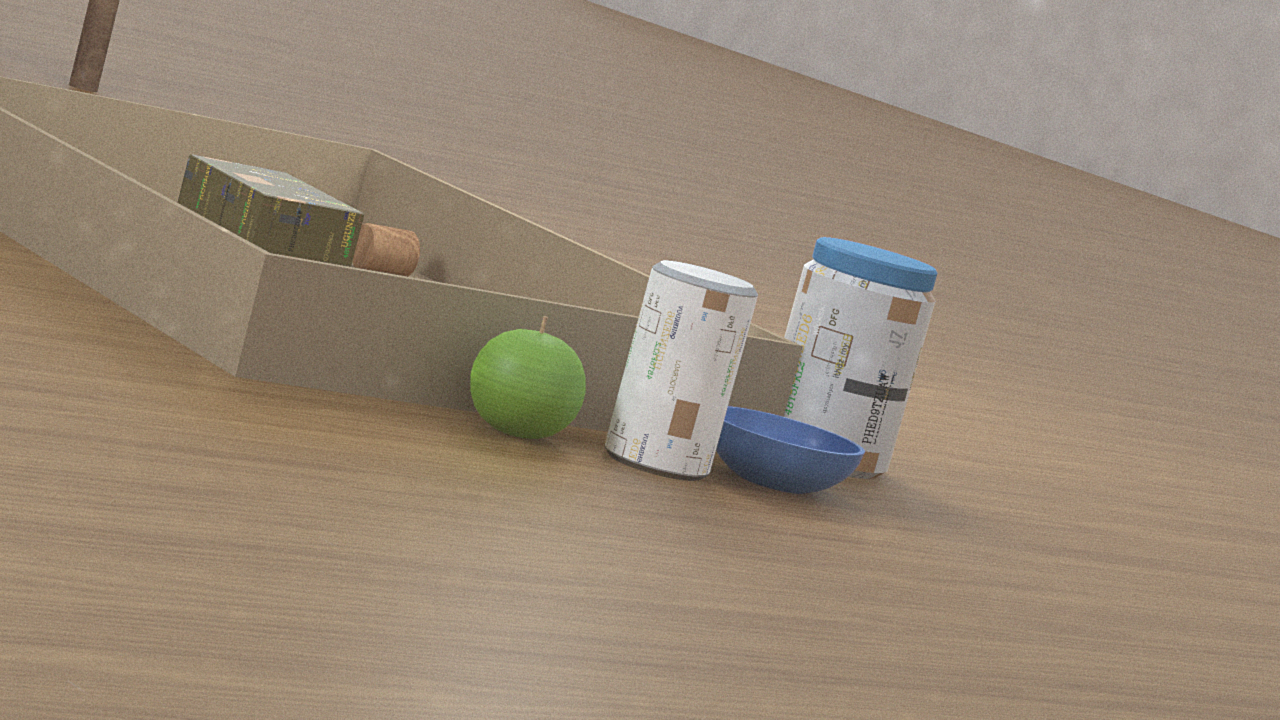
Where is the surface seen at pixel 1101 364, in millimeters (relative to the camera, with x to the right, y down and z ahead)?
(437, 4, 3271)

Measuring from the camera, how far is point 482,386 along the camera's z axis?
205.4cm

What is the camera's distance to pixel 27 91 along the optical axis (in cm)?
255.3

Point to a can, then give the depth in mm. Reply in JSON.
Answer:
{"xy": [680, 371], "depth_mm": 2061}

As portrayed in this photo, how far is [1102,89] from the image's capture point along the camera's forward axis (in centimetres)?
619.9

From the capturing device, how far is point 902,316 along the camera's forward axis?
223.4 centimetres

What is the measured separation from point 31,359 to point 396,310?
0.819ft

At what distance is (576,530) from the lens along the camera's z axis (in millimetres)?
1849

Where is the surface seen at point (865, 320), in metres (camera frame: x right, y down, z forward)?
(0.146, -0.025, 2.228)

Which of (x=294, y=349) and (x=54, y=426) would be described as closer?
(x=54, y=426)

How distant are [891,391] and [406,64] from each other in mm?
2407

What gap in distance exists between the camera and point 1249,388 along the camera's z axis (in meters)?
3.405

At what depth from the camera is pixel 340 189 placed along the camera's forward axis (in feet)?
8.910

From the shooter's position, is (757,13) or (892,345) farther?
(757,13)

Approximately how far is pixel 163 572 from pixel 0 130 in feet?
2.924

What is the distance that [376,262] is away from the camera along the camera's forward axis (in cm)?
255.4

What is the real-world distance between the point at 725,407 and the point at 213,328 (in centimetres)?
31.1

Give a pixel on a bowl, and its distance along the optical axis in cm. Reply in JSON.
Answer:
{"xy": [785, 452], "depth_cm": 210.1}
